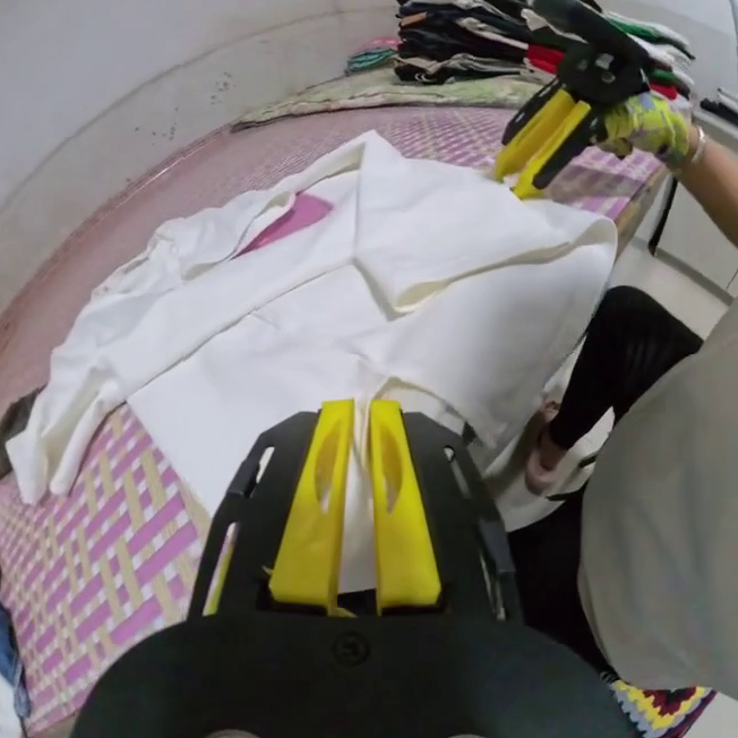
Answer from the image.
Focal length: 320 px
distance camera to the surface at (479, 284) = 7.9 inches
distance camera to the surface at (312, 531) = 2.8 inches
distance camera to the surface at (598, 327) = 21.7 inches
distance camera to the surface at (272, 394) = 8.0 inches
distance camera to the surface at (146, 178) = 49.3 inches
